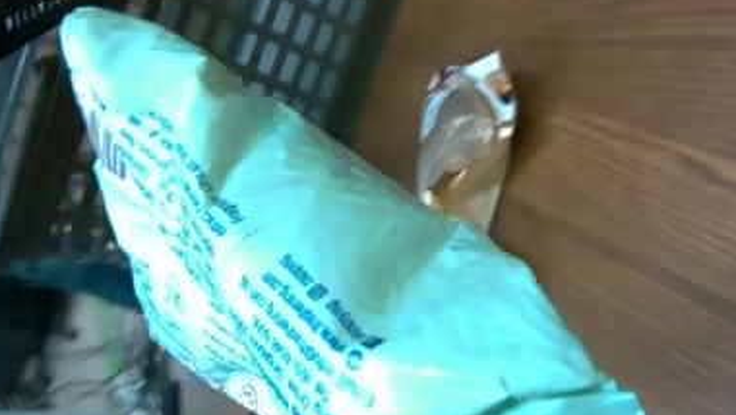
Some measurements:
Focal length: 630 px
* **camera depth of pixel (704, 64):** 37.0 cm
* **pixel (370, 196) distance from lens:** 8.6 cm
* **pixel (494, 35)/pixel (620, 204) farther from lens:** Pixel (494, 35)
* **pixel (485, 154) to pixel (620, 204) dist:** 9.7 cm
